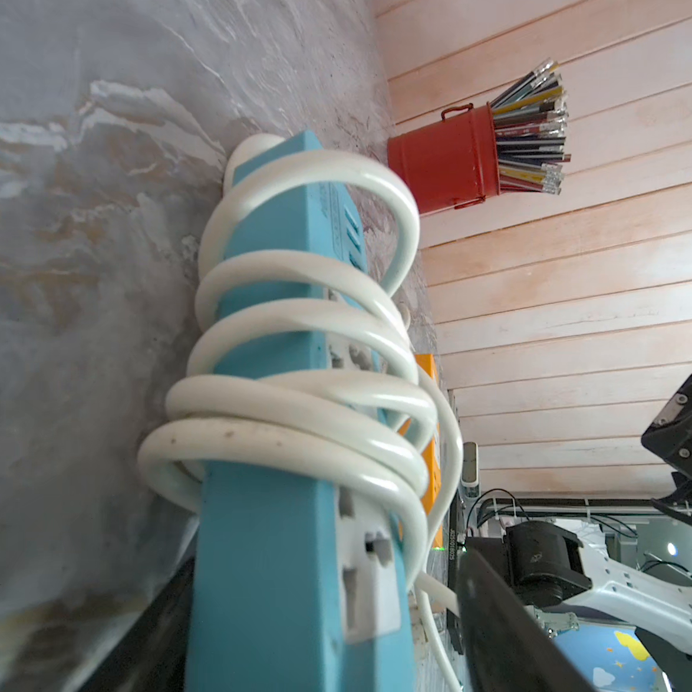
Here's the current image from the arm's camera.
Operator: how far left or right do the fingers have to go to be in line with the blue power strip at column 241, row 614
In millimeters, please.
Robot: left by 16
